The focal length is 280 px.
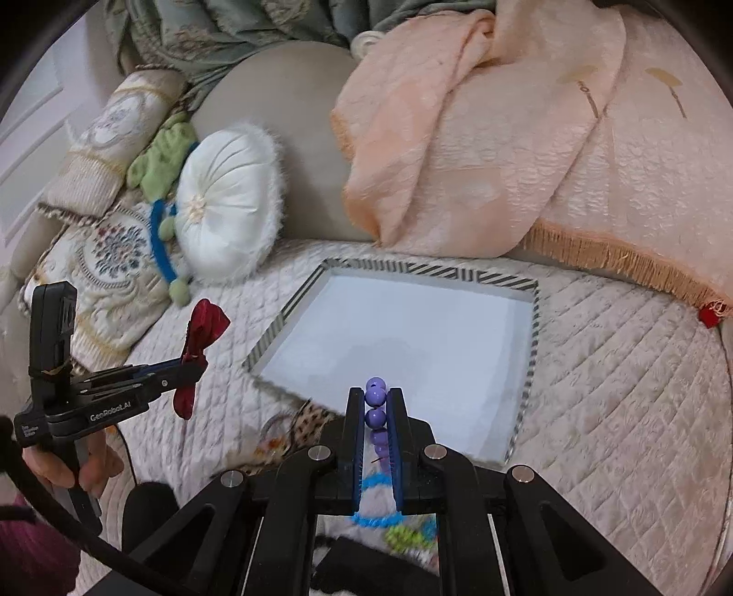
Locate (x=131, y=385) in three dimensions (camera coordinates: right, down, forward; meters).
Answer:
(-0.163, 0.041, 0.141)

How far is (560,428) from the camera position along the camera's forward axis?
21.7cm

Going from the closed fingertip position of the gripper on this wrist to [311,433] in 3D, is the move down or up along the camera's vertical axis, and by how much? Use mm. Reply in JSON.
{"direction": "down", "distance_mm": 66}

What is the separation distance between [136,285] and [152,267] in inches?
2.70

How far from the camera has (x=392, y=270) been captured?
1.342 feet

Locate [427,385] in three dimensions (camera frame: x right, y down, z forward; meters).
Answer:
(0.063, 0.064, 0.294)

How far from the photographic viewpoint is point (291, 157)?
1.675 feet

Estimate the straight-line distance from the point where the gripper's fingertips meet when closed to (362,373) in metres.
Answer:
0.20

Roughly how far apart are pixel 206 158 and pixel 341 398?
576mm

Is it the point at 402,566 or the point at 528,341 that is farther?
the point at 528,341

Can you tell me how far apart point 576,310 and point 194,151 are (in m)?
0.82

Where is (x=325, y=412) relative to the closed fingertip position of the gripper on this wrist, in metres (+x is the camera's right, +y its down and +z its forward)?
(-0.042, 0.048, 0.133)

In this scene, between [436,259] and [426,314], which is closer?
[426,314]

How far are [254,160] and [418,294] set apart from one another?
414 mm

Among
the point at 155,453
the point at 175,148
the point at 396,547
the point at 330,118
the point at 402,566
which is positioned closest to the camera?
the point at 402,566

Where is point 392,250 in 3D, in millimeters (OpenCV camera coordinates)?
(42, -133, 491)

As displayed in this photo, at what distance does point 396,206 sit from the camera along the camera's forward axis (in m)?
0.42

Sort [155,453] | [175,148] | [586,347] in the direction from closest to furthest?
[586,347] → [155,453] → [175,148]

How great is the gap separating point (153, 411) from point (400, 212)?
21.88 inches

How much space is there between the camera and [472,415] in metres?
0.26

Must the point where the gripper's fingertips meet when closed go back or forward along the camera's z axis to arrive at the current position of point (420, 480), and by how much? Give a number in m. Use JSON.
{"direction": "back", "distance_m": 0.060}

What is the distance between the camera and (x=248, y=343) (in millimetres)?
433

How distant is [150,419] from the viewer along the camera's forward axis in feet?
1.23

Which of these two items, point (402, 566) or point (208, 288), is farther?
point (208, 288)

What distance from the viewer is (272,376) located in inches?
14.35

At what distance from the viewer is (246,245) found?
1.680 ft

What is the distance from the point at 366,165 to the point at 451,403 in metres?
0.35
